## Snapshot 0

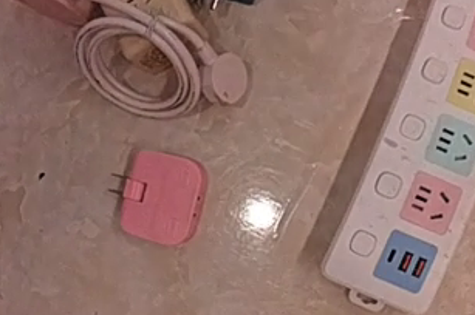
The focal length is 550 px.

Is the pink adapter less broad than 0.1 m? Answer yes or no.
yes
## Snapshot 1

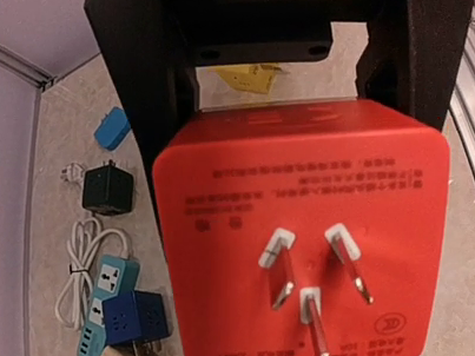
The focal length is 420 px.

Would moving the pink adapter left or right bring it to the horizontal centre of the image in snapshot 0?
right
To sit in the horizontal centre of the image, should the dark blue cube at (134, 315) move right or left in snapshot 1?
right
